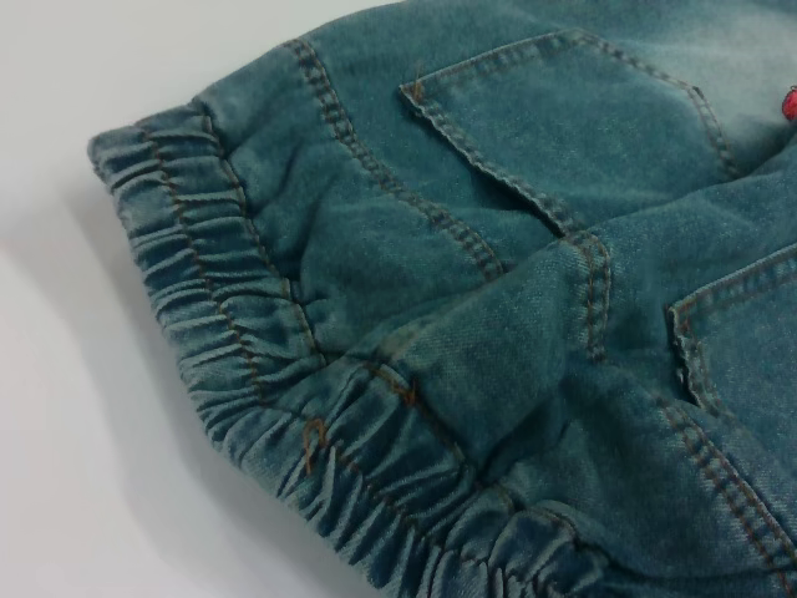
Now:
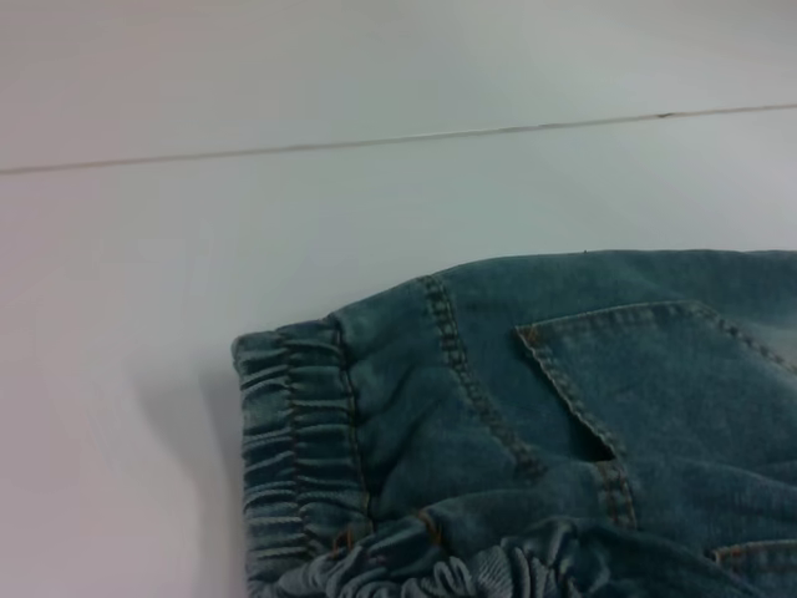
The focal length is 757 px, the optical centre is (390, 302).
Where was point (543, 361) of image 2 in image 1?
[434, 118]
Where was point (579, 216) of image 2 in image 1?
out of view
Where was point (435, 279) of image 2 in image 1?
[303, 42]
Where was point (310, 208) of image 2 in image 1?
out of view
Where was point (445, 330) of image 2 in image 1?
[325, 101]
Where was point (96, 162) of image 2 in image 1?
out of view
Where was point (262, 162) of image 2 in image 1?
out of view
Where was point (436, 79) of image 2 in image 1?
out of view
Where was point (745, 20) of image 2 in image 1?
out of view
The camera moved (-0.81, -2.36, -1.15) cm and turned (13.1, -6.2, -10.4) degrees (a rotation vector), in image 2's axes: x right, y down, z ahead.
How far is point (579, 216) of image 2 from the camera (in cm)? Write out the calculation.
Same point in image 1: out of view, so can't triangulate
Depth: about 42.5 cm
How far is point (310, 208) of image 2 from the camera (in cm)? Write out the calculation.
Same point in image 1: out of view, so can't triangulate
Depth: about 37.4 cm
